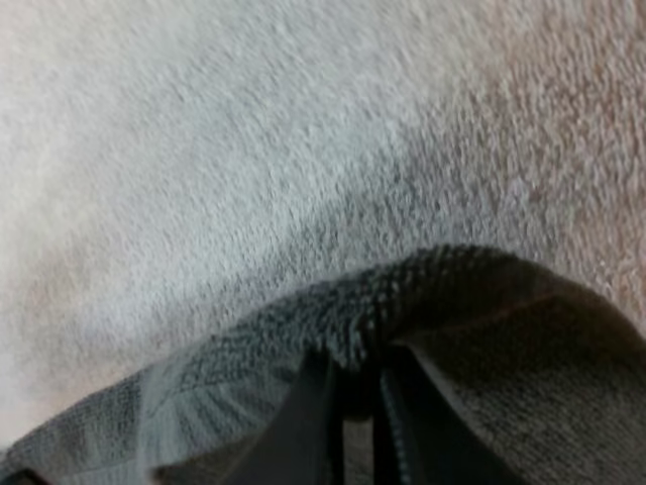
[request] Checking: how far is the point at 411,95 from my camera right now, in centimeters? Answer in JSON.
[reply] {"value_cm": 21.5}
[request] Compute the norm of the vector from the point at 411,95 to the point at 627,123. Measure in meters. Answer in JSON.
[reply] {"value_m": 0.071}
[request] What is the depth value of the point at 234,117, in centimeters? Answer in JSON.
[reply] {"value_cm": 27.1}
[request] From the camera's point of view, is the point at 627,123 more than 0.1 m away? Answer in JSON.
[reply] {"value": true}
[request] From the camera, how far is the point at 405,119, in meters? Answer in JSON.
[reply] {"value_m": 0.219}
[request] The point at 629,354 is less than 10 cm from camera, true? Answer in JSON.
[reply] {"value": false}
